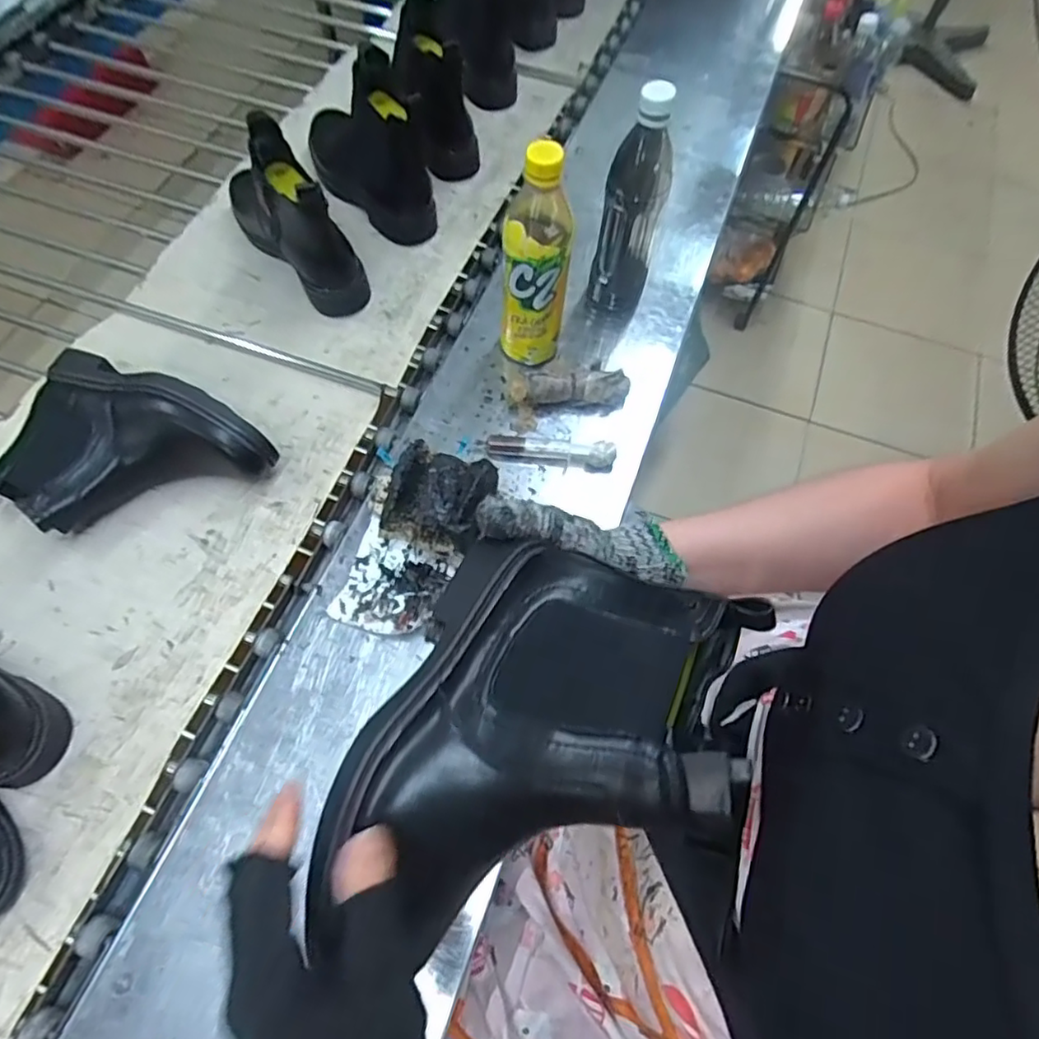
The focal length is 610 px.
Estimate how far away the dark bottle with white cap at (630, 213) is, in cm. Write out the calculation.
Opposite edges: (665, 79), (602, 313)
Actual size ≈ 23.7 cm
Size in the image = √((665 - 602)² + (313 - 79)²) = 242 px
Distance from the camera = focal length × actual size / size in the image = 610 × 23.7 / 242 = 59.7 cm
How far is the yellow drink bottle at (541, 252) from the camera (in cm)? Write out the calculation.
Opposite edges: (539, 137), (536, 366)
Actual size ≈ 21.0 cm
Size in the image = √((539 - 536)² + (366 - 137)²) = 229 px
Distance from the camera = focal length × actual size / size in the image = 610 × 21.0 / 229 = 55.9 cm
